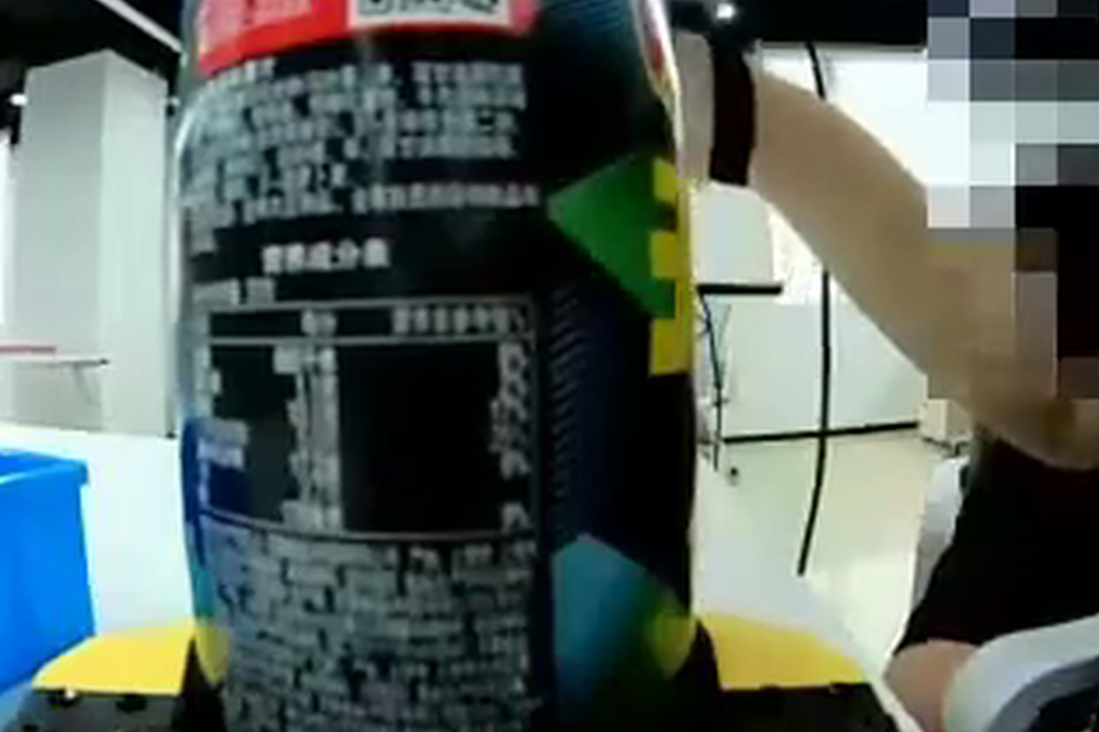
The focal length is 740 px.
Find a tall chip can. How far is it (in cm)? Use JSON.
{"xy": [435, 348], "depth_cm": 6.7}
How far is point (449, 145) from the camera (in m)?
0.067
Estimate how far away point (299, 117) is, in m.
0.069
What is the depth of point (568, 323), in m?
0.069
